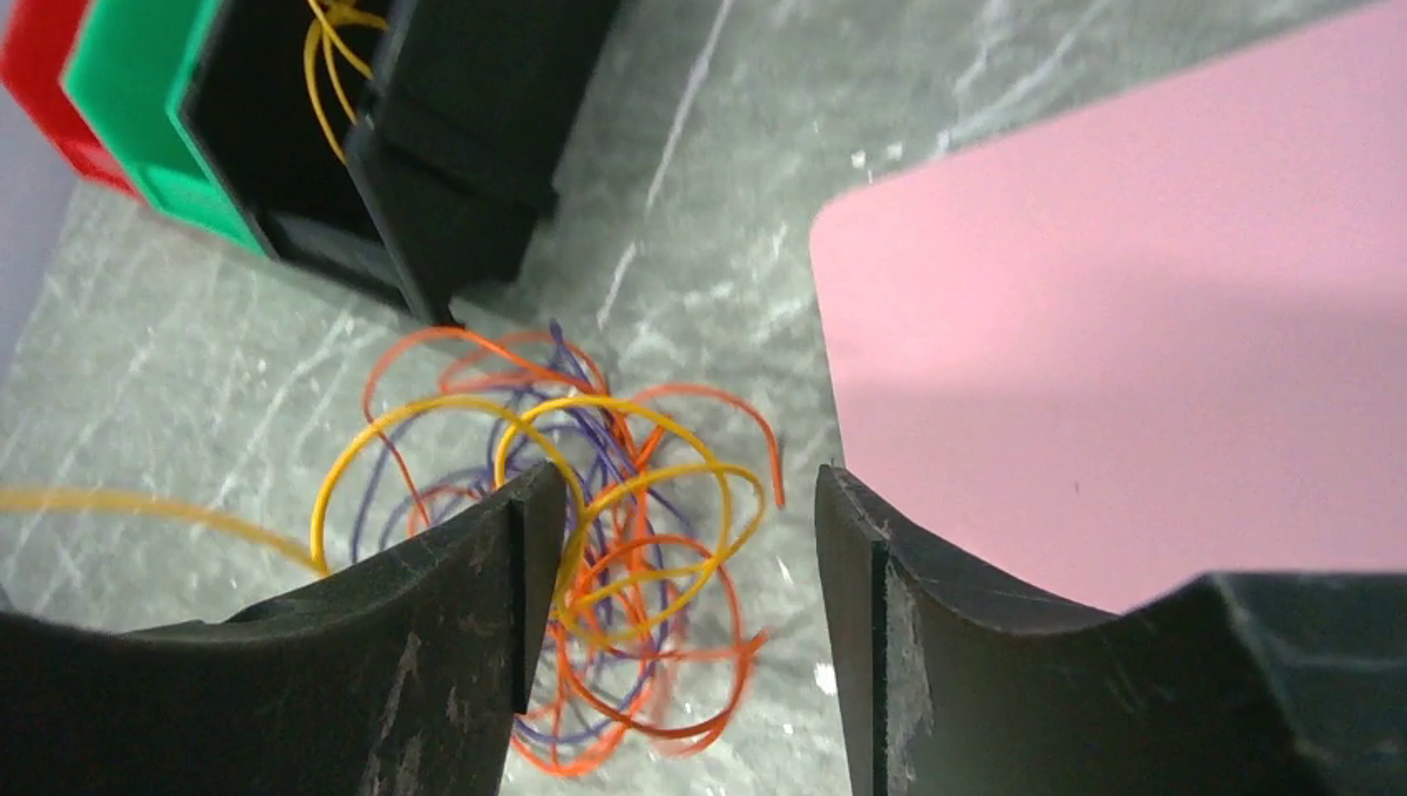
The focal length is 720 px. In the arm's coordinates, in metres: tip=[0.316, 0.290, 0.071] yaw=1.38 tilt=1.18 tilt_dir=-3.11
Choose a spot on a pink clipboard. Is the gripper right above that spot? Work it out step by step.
Pink clipboard: pixel (1110, 291)
Spot straight below the gripper: (799, 509)
Offset right in the image ≈ 0.082 m
Offset up in the image ≈ 0.046 m
Image right, in the arm's axes = (cos(yaw), sin(yaw)) = (cos(1.38), sin(1.38)) = (0.190, 0.982)
Image up, in the arm's axes = (-sin(yaw), cos(yaw)) = (-0.982, 0.190)
Move = offset right × image right + offset up × image up = 0.082 × (0.190, 0.982) + 0.046 × (-0.982, 0.190) = (-0.030, 0.089) m
New position = tip + move = (0.316, 0.290) + (-0.030, 0.089) = (0.286, 0.379) m
Distance to move = √((-0.030)² + 0.089²) = 0.094 m
Lined up (within 0.02 m)? 0.094 ≥ 0.02, so no
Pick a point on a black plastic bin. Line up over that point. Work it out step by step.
Black plastic bin: pixel (407, 223)
Spot straight below the gripper: (799, 509)
Offset right in the image ≈ -0.100 m
Offset up in the image ≈ 0.086 m
Image right, in the arm's axes = (cos(yaw), sin(yaw)) = (cos(1.38), sin(1.38)) = (0.190, 0.982)
Image up, in the arm's axes = (-sin(yaw), cos(yaw)) = (-0.982, 0.190)
Move = offset right × image right + offset up × image up = -0.100 × (0.190, 0.982) + 0.086 × (-0.982, 0.190) = (-0.103, -0.082) m
New position = tip + move = (0.316, 0.290) + (-0.103, -0.082) = (0.213, 0.208) m
Distance to move = √((-0.103)² + (-0.082)²) = 0.132 m
Lined up already (within 0.02 m)? 0.132 ≥ 0.02, so no
